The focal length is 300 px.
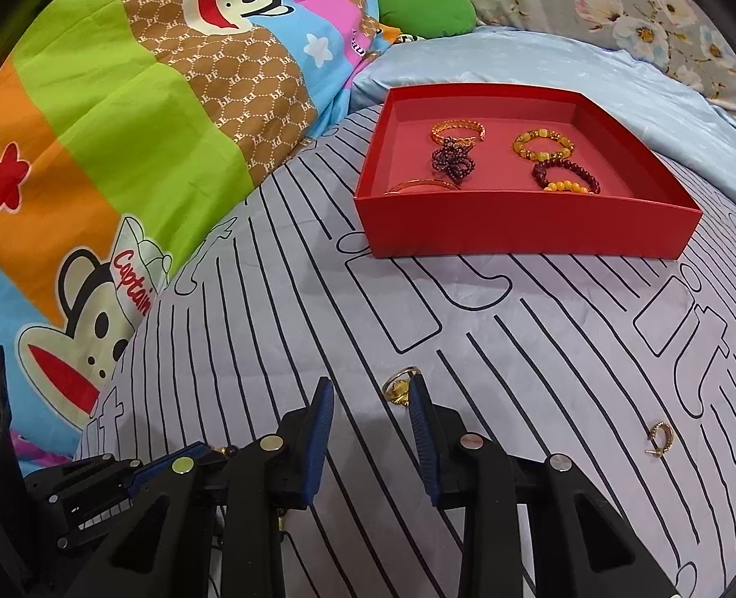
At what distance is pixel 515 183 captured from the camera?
21.1 centimetres

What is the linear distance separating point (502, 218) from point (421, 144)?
17.0 centimetres

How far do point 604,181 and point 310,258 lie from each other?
270 millimetres

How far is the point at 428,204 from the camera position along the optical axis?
151 mm

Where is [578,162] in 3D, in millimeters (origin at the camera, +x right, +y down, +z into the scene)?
(205, -137, 217)

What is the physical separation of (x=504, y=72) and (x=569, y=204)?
13.97 inches

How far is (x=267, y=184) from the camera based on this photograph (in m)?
0.297

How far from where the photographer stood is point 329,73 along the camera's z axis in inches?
14.15

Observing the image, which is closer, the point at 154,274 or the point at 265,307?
the point at 265,307

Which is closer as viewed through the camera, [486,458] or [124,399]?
[486,458]

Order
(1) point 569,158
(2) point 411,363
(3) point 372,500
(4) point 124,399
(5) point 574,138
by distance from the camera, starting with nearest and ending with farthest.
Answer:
(3) point 372,500
(2) point 411,363
(4) point 124,399
(1) point 569,158
(5) point 574,138

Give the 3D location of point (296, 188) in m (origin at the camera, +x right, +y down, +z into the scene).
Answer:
(-0.071, -0.109, 0.276)

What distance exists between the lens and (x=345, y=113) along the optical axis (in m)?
0.409

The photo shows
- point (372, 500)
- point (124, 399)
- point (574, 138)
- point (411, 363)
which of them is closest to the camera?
point (372, 500)

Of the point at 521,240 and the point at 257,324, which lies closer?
the point at 521,240

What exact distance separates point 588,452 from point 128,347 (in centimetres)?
35.1

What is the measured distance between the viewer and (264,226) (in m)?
0.250

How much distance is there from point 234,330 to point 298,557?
14.7 cm

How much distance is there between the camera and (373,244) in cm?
18.4

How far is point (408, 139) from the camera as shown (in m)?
0.286

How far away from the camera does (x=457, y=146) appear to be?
0.239m

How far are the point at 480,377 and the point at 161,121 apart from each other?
36.9cm

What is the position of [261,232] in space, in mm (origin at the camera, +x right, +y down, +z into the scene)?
(-92, -59, 246)
